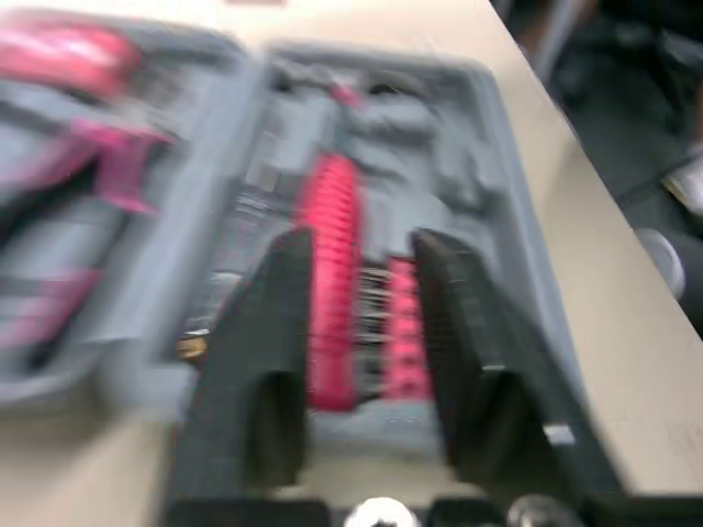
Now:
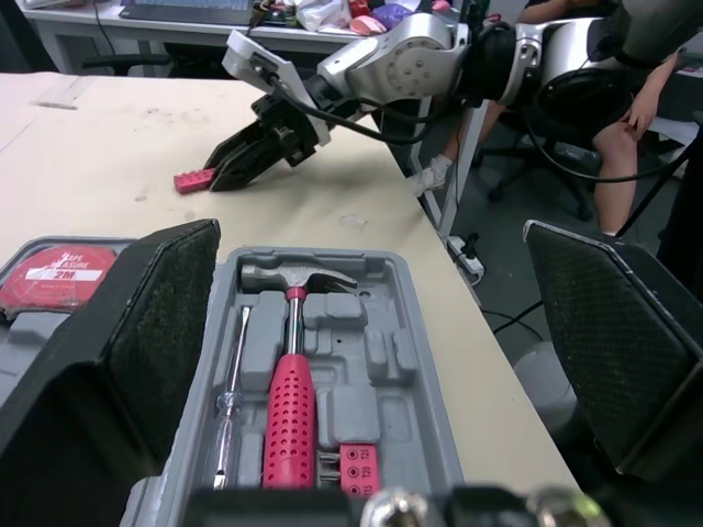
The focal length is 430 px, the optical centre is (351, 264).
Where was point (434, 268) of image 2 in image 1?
[523, 102]
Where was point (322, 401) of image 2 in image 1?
[371, 212]
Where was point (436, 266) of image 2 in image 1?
[526, 100]
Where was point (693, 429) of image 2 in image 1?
on the gripper
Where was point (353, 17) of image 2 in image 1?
out of view
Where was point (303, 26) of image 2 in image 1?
out of view
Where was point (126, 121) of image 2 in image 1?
out of view
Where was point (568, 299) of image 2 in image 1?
on the gripper
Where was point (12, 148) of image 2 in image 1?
out of view
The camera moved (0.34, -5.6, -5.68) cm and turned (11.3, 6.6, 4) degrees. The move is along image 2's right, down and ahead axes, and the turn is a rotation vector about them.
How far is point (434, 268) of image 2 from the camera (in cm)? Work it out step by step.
In image 1: (523, 102)
Lens distortion: small
Corrected for the turn = (523, 102) rotated by (-11.3, -6.6, -4) degrees = (453, 188)
Disparity in y = 188 − 268 = -80 px
Pixels from centre = 188 − 264 = -76 px
Depth = (focal length × move down − pixels from centre × move ahead) / disparity = (430 × (-5.6) − (-76) × (-5.68)) / (-80) = (-2408 − 431.68) / (-80) = -2839.68 / (-80) = 35.5 cm
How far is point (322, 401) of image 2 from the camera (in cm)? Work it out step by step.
In image 1: (371, 212)
Lens distortion: small
Corrected for the turn = (371, 212) rotated by (-11.3, -6.6, -4) degrees = (321, 298)
Disparity in y = 298 − 401 = -103 px
Pixels from centre = 298 − 264 = 34 px
Depth = (focal length × move down − pixels from centre × move ahead) / disparity = (430 × (-5.6) − 34 × (-5.68)) / (-103) = (-2408 − (-193.12)) / (-103) = -2214.88 / (-103) = 21.5 cm
